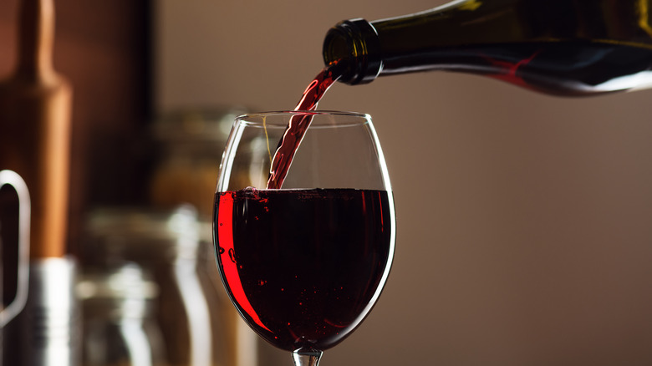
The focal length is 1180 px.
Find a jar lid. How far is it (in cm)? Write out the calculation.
Position in the image: (143, 232)
Endpoints: (85, 231), (199, 232)
Size in the image = sqrt((199 - 85)^2 + (232 - 231)^2) = 114 px
True size ≈ 10.0 cm
Distance from the camera = focal length * true size / size in the image = 1180 * 10.0 / 114 = 103.5 cm
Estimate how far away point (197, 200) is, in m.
1.12
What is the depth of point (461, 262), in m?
1.16
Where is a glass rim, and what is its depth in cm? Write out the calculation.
Position in the image: (283, 124)
Endpoints: (235, 119), (370, 115)
Size in the image = sqrt((370 - 235)^2 + (119 - 115)^2) = 135 px
True size ≈ 6.1 cm
Distance from the camera = focal length * true size / size in the image = 1180 * 6.1 / 135 = 53.3 cm
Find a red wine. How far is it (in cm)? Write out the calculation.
Position in the image: (303, 259)
Endpoints: (218, 261), (390, 259)
Size in the image = sqrt((390 - 218)^2 + (261 - 259)^2) = 172 px
True size ≈ 7.6 cm
Distance from the camera = focal length * true size / size in the image = 1180 * 7.6 / 172 = 52.1 cm
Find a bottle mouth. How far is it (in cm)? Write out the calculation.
Position in the image: (354, 50)
Endpoints: (340, 22), (369, 82)
Size in the image = sqrt((369 - 340)^2 + (82 - 22)^2) = 67 px
True size ≈ 3.0 cm
Distance from the camera = focal length * true size / size in the image = 1180 * 3.0 / 67 = 52.8 cm
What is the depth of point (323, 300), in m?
0.52
